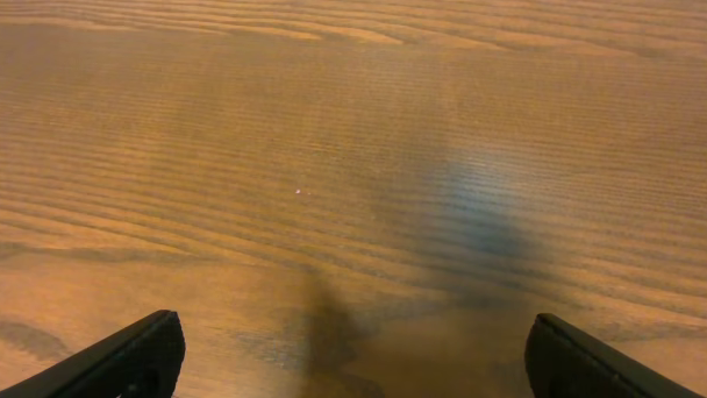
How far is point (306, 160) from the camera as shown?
0.757ft

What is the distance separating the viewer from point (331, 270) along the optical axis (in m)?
0.195

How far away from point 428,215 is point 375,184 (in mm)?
36

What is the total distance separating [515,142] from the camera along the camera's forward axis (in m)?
0.226

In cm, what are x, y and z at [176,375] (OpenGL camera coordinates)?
(-4.5, -4.5, -9.5)

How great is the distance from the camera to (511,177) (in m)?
0.215

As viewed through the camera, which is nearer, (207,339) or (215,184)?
(207,339)

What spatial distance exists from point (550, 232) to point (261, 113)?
0.620 ft

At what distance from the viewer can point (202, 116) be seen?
0.836 ft

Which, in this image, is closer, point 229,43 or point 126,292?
point 126,292

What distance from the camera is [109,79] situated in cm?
28.1

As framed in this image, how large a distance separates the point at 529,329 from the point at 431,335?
0.147 feet

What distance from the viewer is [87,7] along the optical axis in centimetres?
33.2

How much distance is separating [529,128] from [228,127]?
0.191 m

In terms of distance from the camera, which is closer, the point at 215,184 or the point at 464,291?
the point at 464,291

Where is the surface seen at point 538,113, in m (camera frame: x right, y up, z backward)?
(0.116, 0.053, -0.236)

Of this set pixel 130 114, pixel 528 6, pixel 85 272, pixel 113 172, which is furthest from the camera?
pixel 528 6

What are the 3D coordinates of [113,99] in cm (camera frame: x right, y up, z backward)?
(-17.4, 7.2, -27.0)

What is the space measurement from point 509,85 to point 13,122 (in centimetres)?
34.8

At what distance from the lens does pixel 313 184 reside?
22.2cm

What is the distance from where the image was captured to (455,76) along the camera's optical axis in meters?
0.257

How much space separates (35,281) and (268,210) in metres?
0.132

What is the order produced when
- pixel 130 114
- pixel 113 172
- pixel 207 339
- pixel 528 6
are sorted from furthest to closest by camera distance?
pixel 528 6
pixel 130 114
pixel 113 172
pixel 207 339
